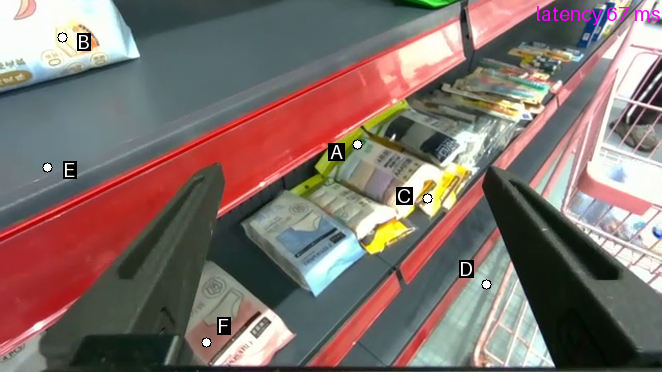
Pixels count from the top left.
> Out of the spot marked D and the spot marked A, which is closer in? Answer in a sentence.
Depth-wise, of the spot marked D and the spot marked A, the nearer is the spot marked A.
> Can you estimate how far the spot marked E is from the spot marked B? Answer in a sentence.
The spot marked B and the spot marked E are 0.096m apart.
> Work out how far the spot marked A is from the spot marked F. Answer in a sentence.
distance from the spot marked A to the spot marked F is roughly 0.478m
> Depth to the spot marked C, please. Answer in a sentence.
From where the picture was taken, the spot marked C is about 0.678m away.
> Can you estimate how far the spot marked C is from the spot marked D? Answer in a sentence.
A string stretched from the spot marked D to the spot marked C would measure 0.591m.
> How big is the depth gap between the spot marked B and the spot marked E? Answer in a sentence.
From the viewpoint, the spot marked B is farther than the spot marked E by approximately 0.047m.
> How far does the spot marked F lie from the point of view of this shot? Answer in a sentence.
The z-distance from the camera to the spot marked F is 0.467m.
